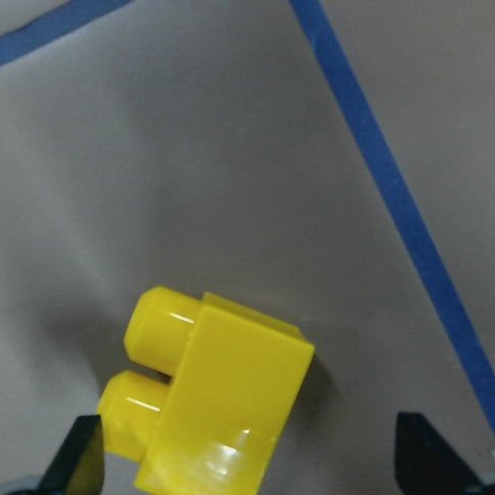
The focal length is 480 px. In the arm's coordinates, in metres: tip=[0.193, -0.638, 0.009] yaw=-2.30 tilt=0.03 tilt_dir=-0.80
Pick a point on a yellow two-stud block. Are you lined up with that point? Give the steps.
Yellow two-stud block: at (201, 432)
Going straight down, the gripper lands at: (251, 420)
Gap right in the picture ≈ -0.016 m
Gap up in the picture ≈ 0.006 m (measured parallel to the ground, though from here the point appears below the landing spot)
Picture right, in the arm's axes = (cos(yaw), sin(yaw)) = (cos(-2.30), sin(-2.30)) = (-0.666, -0.746)
Picture up, in the arm's axes = (-sin(yaw), cos(yaw)) = (0.746, -0.666)
Move = gap right · picture right + gap up · picture up = -0.016 · (-0.666, -0.746) + 0.006 · (0.746, -0.666) = (0.015, 0.008) m
Goal = tip + move = (0.193, -0.638) + (0.015, 0.008) = (0.208, -0.630) m
Distance to move = √(0.015² + 0.008²) = 0.017 m
Lined up (within 0.02 m)? 0.017 < 0.02, so yes
